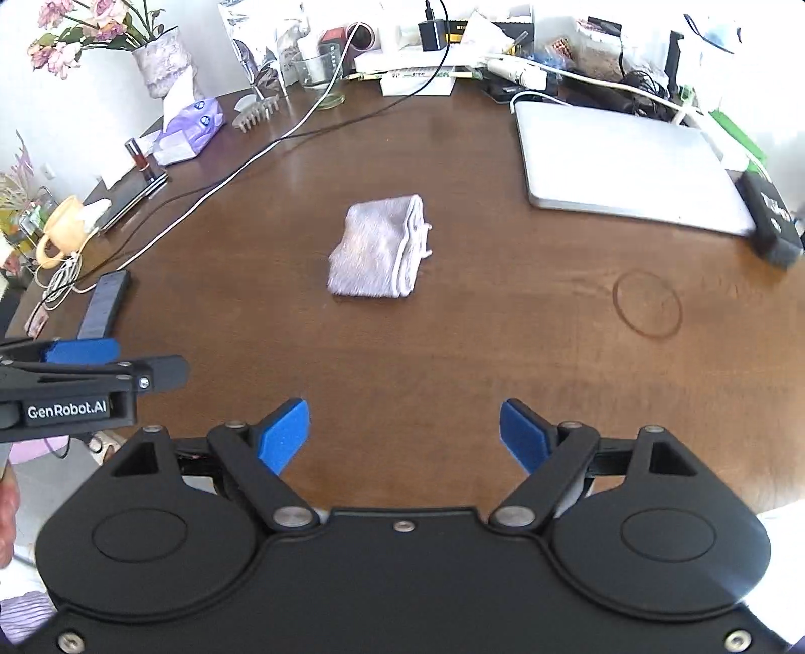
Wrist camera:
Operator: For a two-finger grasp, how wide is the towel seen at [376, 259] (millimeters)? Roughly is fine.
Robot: 85 millimeters
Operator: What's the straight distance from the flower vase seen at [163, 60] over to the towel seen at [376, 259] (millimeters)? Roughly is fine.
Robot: 739 millimeters
